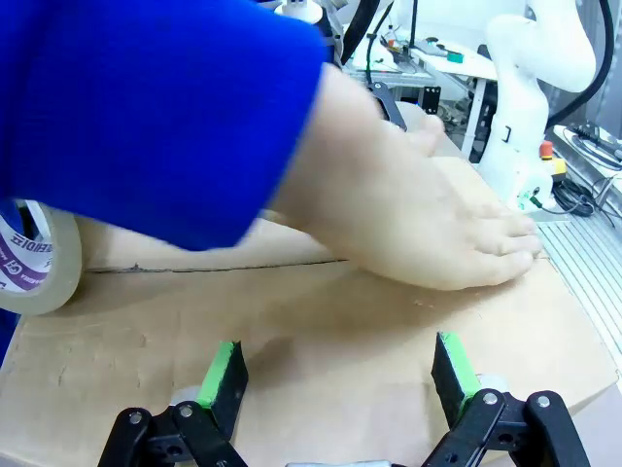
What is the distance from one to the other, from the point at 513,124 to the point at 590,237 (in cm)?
31.1

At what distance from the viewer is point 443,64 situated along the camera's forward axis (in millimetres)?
1532

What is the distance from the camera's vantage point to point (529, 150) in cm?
59.0

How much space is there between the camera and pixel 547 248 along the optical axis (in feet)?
1.853

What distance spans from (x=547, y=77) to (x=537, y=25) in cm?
9.2

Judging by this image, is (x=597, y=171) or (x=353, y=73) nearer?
(x=597, y=171)

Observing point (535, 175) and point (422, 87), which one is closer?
point (535, 175)

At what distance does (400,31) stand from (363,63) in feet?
2.927

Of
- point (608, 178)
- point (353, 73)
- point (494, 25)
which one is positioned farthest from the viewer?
point (353, 73)

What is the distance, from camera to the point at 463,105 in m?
2.935

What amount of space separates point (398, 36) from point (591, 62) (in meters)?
1.932

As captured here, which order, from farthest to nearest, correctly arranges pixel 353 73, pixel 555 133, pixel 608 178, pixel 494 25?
pixel 353 73 → pixel 555 133 → pixel 608 178 → pixel 494 25

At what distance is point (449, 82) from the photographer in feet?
5.304

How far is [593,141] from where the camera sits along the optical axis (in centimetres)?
78.1

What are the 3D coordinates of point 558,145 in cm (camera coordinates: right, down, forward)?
(73.6, -27.8, 84.2)

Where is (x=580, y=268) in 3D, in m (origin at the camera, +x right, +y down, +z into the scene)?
(0.508, 0.055, 0.526)

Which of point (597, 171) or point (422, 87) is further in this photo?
point (422, 87)

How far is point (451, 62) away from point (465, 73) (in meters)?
0.189

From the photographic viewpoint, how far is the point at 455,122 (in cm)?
275.7

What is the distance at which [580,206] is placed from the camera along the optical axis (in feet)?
2.190

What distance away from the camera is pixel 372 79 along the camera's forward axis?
1485mm

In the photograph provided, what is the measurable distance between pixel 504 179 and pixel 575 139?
417mm

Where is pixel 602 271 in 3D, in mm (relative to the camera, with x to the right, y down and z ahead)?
(566, 64, 516)
